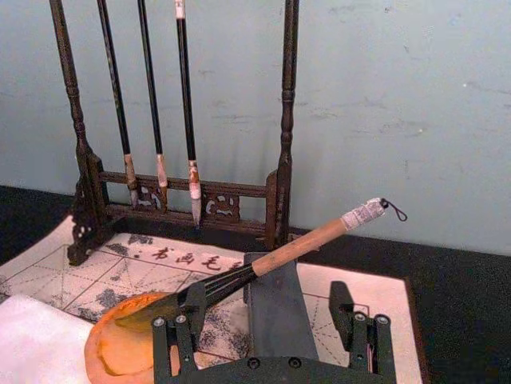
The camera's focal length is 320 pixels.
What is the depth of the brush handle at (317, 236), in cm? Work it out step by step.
True size: about 11.1 cm
Edge pixels: (253, 269), (381, 204)
Size in pixels = sqrt((381 - 253)^2 + (269 - 204)^2) = 144 px
Depth = focal length * true size / size in pixels = 320 * 11.1 / 144 = 24.7 cm
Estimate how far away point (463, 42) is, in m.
0.332
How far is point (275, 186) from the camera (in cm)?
33.2
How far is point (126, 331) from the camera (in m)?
0.275
